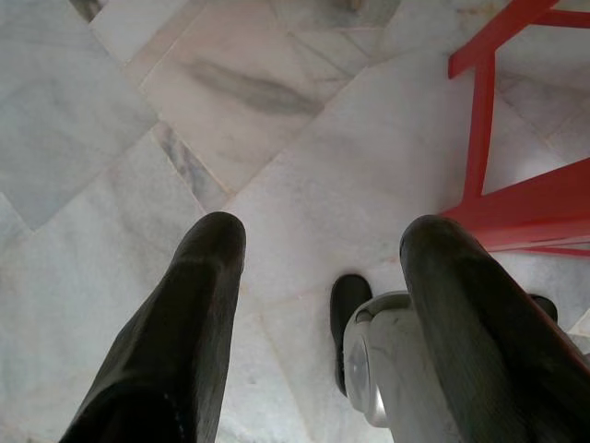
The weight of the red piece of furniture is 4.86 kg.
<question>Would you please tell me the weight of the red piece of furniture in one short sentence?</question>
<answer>The red piece of furniture weighs 4.86 kg.</answer>
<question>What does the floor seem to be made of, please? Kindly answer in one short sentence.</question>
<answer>The floor seems to be made of marble or a similar polished stone.</answer>
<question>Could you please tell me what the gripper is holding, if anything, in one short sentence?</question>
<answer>The gripper does not appear to be holding anything, as its fingers are open with an empty gap between them.</answer>
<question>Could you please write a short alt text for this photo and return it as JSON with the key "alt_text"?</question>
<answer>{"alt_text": "View looking down between two dark gripper fingers at a pale stone floor, with red furniture legs at the right and a dark shoe below."}</answer>
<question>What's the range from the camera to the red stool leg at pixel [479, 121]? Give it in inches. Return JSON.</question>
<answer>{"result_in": 19.9}</answer>
